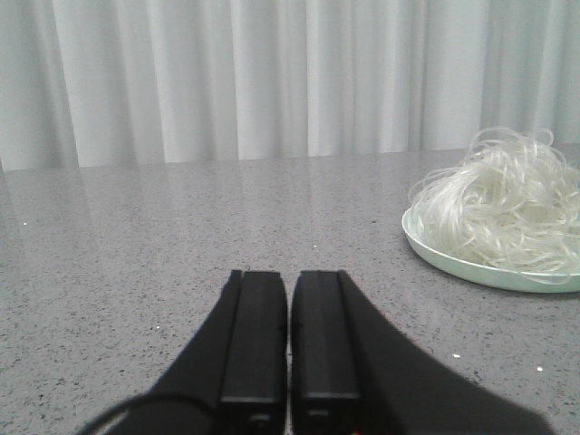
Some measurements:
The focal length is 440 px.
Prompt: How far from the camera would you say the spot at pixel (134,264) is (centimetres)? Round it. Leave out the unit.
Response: 41

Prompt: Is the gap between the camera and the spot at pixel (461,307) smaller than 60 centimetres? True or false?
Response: True

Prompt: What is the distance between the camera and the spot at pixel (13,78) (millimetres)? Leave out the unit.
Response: 754

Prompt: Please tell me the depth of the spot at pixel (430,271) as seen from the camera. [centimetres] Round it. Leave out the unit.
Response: 36

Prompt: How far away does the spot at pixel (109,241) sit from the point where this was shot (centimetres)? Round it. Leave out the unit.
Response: 46

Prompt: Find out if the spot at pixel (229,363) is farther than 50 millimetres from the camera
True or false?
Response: True

